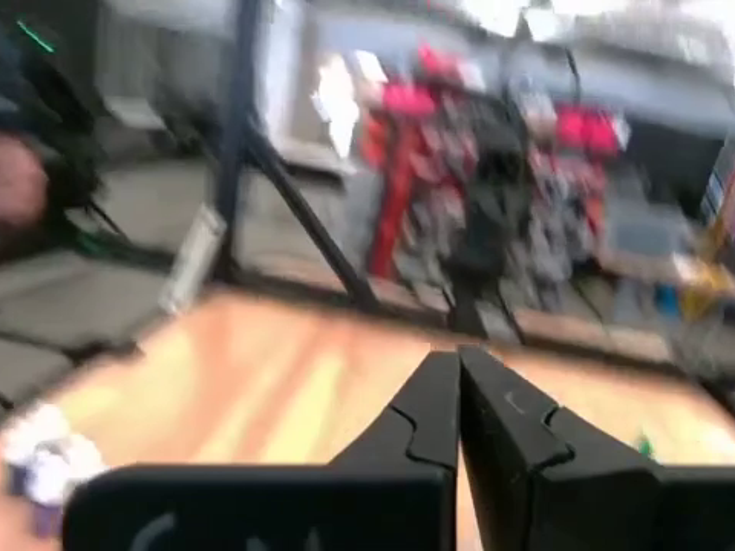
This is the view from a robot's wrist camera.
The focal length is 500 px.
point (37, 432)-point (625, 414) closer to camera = point (37, 432)
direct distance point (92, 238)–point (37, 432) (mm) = 511
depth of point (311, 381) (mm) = 524
